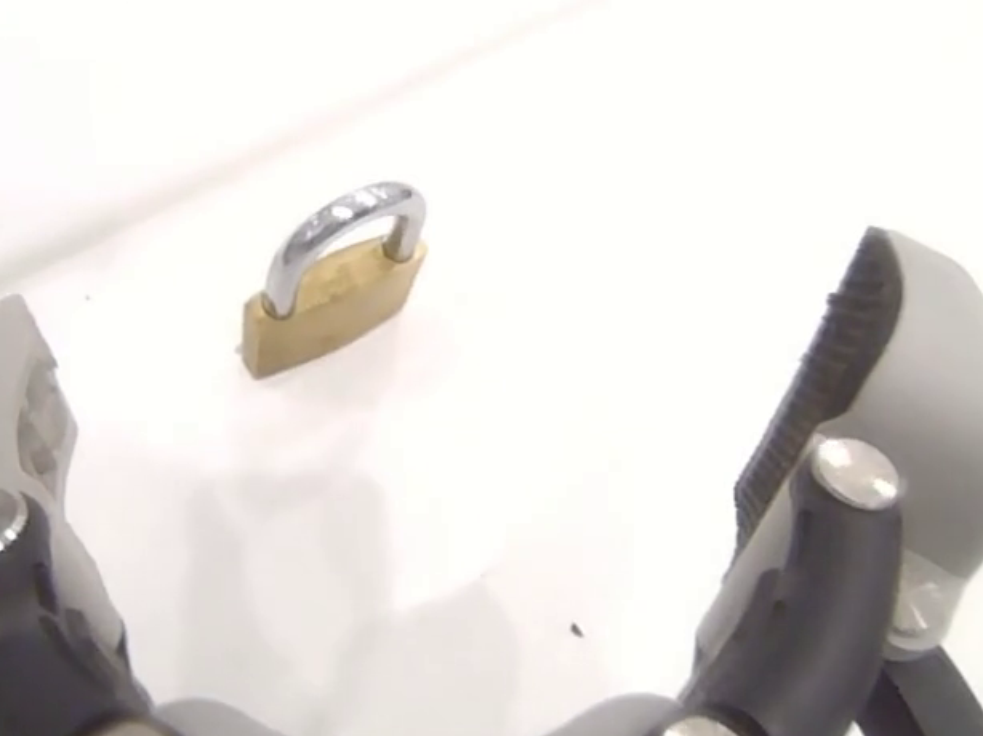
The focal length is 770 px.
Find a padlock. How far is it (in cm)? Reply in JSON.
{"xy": [335, 295], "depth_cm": 18.2}
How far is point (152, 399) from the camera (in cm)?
18.5
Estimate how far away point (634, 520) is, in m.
0.199
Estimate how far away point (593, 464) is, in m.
0.203
